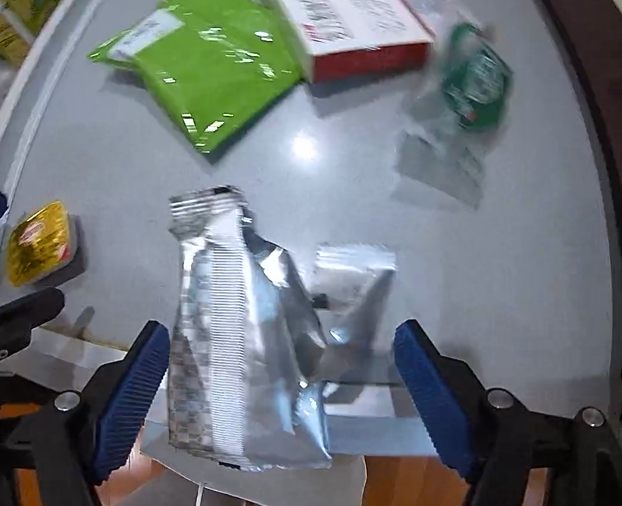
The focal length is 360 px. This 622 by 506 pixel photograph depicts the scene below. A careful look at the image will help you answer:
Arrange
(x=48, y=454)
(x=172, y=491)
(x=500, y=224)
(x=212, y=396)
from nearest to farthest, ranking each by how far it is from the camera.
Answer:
(x=48, y=454), (x=212, y=396), (x=500, y=224), (x=172, y=491)

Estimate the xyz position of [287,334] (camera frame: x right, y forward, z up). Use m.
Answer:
(-0.008, 0.130, -0.030)

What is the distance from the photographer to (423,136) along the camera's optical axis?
0.433 ft

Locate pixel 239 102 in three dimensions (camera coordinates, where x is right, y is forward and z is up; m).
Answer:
(-0.033, 0.158, 0.071)

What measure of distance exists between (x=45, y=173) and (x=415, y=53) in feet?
0.718

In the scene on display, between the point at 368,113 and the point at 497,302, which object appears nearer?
the point at 497,302

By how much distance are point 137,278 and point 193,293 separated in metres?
0.043

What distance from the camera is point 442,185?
154 millimetres

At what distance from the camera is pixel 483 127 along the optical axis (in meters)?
0.146

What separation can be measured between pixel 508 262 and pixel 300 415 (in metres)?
0.109

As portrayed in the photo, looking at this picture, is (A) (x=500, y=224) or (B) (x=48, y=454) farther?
(A) (x=500, y=224)

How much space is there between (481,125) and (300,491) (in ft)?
1.085

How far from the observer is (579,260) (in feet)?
0.465

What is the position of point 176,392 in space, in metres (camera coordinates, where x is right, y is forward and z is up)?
(-0.051, 0.126, -0.055)

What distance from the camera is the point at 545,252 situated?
144 millimetres

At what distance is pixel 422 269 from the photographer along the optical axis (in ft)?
0.480

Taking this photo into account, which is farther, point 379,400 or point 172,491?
point 172,491

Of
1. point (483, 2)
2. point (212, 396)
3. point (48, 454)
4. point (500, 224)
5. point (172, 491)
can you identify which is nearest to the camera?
point (48, 454)

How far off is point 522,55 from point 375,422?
0.719 ft

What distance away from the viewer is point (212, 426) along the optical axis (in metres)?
0.123

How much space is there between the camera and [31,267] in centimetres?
13.8

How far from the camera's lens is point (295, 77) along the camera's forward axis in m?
0.166

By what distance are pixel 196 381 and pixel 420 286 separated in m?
0.096
